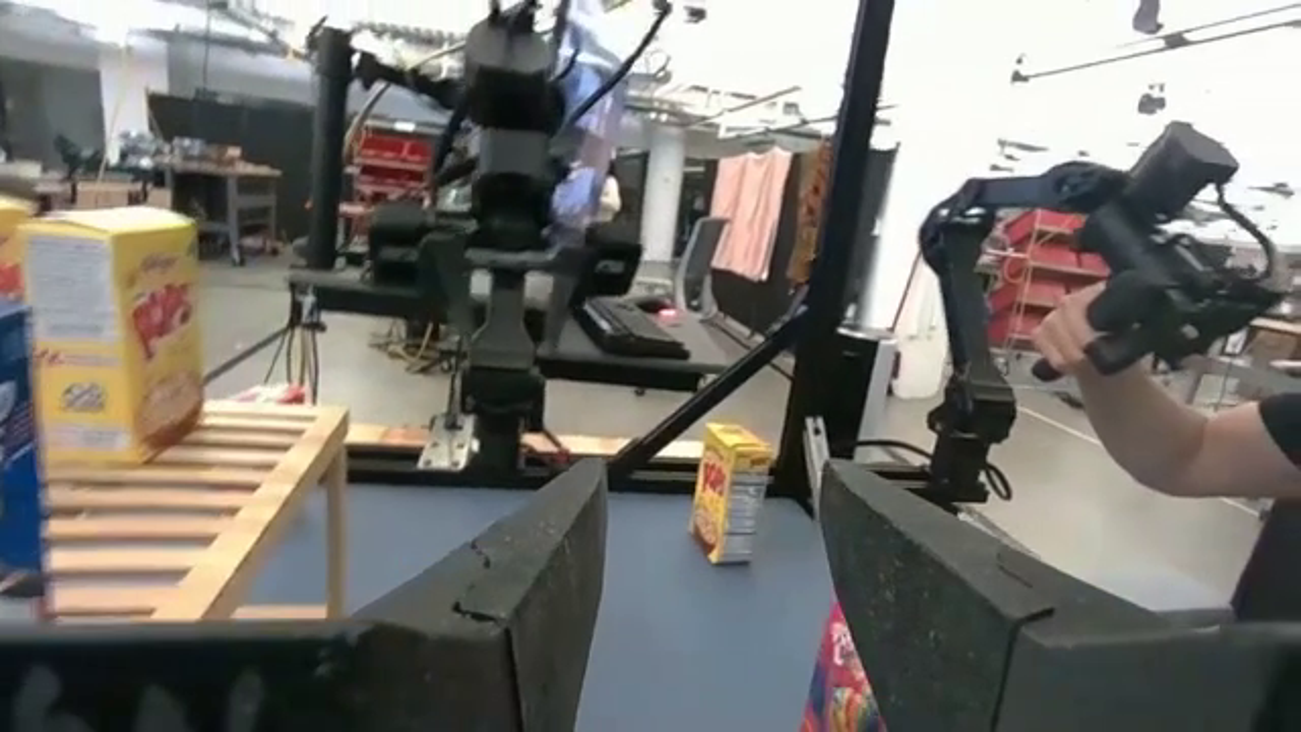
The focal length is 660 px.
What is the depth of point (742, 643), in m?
0.530
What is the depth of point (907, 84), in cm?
426.8
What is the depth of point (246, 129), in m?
5.026
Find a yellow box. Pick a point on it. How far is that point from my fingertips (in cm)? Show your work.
Where the fingertips would meet: at (717, 487), depth ≈ 11.0 cm
Yellow box: at (728, 478), depth ≈ 62.1 cm
Forward = object depth - fingertip depth = 62.1 - 11.0 = 51.1 cm
Right of the fingertips ≈ 5.8 cm
Down from the fingertips ≈ 8.1 cm
Total distance = sqrt(forward^2 + right^2 + down^2) = sqrt(51.1^2 + 5.8^2 + 8.1^2) = 52.1 cm
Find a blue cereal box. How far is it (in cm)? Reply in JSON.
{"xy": [21, 454], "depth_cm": 16.3}
